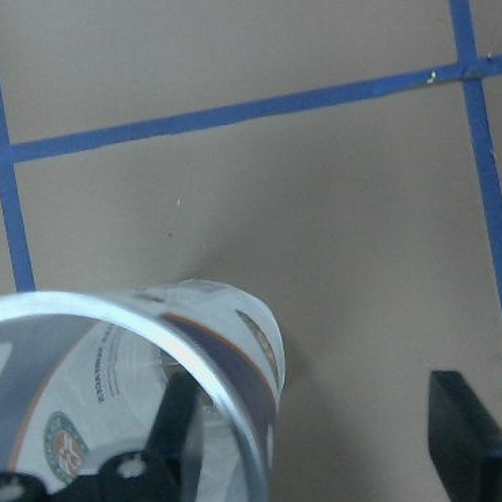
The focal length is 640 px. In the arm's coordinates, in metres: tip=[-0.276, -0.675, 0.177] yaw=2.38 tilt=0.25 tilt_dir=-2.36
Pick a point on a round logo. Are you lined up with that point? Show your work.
Round logo: at (64, 444)
Where the gripper would land: (300, 346)
Gap right in the picture ≈ -0.078 m
Gap up in the picture ≈ -0.018 m
Picture right, in the arm's axes = (cos(yaw), sin(yaw)) = (cos(2.38), sin(2.38)) = (-0.724, 0.690)
Picture up, in the arm's axes = (-sin(yaw), cos(yaw)) = (-0.690, -0.724)
Move = gap right × picture right + gap up × picture up = -0.078 × (-0.724, 0.690) + (-0.018) × (-0.690, -0.724) = (0.069, -0.041) m
New position = tip + move = (-0.276, -0.675) + (0.069, -0.041) = (-0.207, -0.716) m
Length of the move = √(0.069² + (-0.041)²) = 0.080 m
Lined up (within 0.02 m)? 0.080 ≥ 0.02, so no
